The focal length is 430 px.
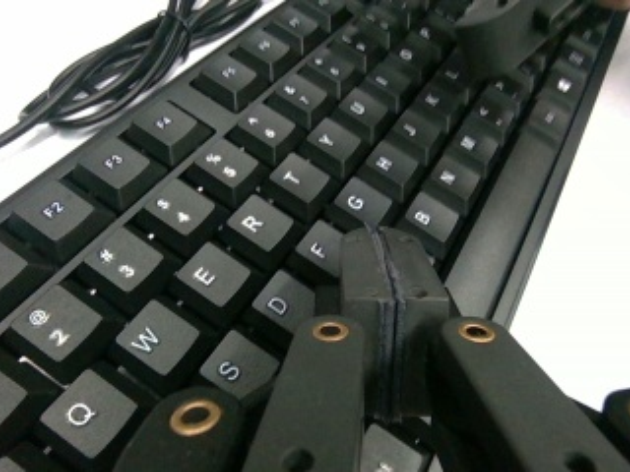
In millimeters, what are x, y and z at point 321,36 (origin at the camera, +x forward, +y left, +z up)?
(162, -3, 76)

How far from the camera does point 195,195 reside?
0.381ft

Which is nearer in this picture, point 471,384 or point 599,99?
point 471,384

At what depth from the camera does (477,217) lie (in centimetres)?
13.1

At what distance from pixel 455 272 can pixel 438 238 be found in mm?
11

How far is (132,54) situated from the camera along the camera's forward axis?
16.2 cm

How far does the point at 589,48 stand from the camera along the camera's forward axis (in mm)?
189

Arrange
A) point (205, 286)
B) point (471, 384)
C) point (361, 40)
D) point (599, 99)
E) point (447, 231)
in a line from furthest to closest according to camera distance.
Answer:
1. point (599, 99)
2. point (361, 40)
3. point (447, 231)
4. point (205, 286)
5. point (471, 384)

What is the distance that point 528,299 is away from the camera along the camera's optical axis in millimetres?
138

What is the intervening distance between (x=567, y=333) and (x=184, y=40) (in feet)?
0.564

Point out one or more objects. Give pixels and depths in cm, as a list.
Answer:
- keyboard (247, 197): 12.4 cm

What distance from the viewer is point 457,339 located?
63mm

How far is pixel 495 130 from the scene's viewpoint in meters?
0.150

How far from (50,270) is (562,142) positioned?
173 millimetres

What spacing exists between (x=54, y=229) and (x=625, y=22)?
0.897 ft

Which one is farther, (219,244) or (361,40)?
(361,40)

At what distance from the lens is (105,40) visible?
17.1 centimetres

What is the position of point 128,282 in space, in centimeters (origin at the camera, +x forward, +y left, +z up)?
(10.2, 4.3, -1.1)
